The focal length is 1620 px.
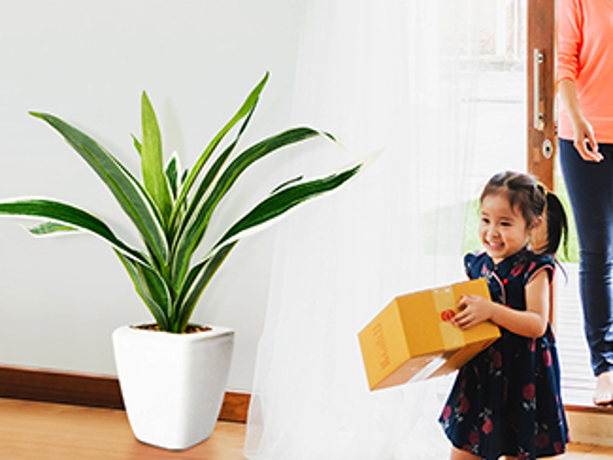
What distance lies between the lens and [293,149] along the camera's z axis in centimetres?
427

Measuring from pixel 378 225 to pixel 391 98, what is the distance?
31 centimetres

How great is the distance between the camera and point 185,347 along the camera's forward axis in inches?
165

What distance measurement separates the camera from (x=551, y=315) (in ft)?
10.1

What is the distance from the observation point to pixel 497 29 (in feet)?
13.1

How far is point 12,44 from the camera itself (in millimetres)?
4740

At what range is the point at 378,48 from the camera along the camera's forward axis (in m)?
4.00

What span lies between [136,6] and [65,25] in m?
0.25

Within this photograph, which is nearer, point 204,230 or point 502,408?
point 502,408

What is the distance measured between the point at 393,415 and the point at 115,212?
3.83 ft

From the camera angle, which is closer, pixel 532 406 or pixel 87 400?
pixel 532 406

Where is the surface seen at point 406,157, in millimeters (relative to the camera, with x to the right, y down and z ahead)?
(245, -179, 3984)

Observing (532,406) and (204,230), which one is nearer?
(532,406)

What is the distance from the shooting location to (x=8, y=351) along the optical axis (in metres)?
4.86

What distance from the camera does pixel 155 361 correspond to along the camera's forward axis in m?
4.21

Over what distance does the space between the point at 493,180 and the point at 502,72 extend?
3.23ft

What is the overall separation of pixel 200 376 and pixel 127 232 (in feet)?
2.03

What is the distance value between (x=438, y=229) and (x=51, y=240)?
134cm

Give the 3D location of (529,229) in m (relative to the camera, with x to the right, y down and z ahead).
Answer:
(0.41, 0.00, 3.03)

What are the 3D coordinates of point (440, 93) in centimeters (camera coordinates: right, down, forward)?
(33, -33, 396)

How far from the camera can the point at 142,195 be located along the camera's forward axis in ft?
14.4
